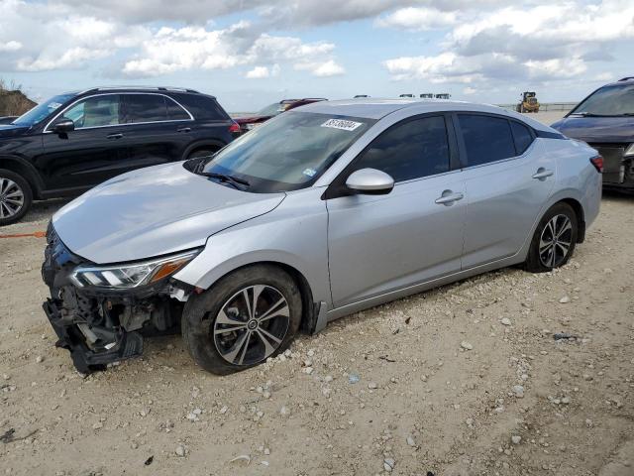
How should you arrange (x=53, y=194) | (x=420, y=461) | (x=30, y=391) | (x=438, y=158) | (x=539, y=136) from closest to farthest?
(x=420, y=461)
(x=30, y=391)
(x=438, y=158)
(x=539, y=136)
(x=53, y=194)

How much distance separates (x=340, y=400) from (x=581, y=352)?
1.76 meters

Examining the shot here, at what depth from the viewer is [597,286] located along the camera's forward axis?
4809mm

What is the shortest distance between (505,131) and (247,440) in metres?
3.30

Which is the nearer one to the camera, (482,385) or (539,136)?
(482,385)

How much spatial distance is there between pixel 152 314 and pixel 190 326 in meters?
0.24

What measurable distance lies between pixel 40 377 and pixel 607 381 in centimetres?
354

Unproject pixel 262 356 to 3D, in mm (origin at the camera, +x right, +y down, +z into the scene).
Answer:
(-353, 759, 3459)

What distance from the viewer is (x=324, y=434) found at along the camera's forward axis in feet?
9.46

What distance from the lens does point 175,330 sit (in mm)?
3297

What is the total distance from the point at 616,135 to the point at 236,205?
256 inches

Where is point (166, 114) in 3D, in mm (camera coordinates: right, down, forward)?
(-2272, -1867, 8164)

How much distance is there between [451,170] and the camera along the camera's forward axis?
13.5 feet

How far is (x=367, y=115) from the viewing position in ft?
13.0

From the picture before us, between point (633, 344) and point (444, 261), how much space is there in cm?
141

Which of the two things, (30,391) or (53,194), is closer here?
(30,391)

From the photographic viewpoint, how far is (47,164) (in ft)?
23.8

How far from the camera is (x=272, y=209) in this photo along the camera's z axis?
132 inches

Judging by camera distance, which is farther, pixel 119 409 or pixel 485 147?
pixel 485 147

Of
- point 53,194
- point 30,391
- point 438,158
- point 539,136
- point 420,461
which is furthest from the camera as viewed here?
point 53,194

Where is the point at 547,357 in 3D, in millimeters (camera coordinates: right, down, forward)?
(1550, 804, 3631)

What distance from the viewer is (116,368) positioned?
136 inches

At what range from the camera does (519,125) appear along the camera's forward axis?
4.73m
